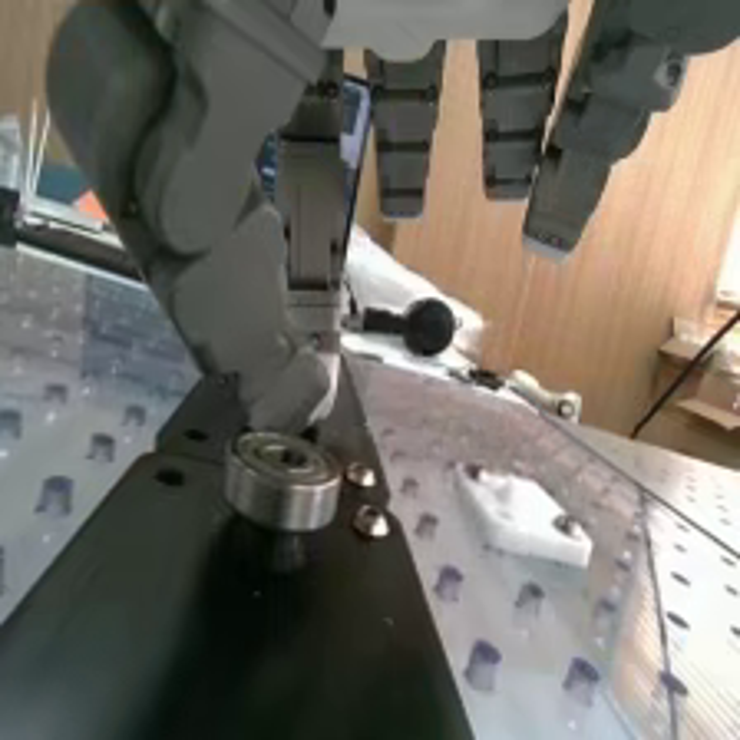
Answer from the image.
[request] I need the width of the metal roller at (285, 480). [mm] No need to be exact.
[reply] About 22 mm.
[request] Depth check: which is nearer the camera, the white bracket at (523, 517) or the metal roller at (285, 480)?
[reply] The metal roller.
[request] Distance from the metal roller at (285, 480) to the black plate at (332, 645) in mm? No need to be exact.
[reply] About 23 mm.
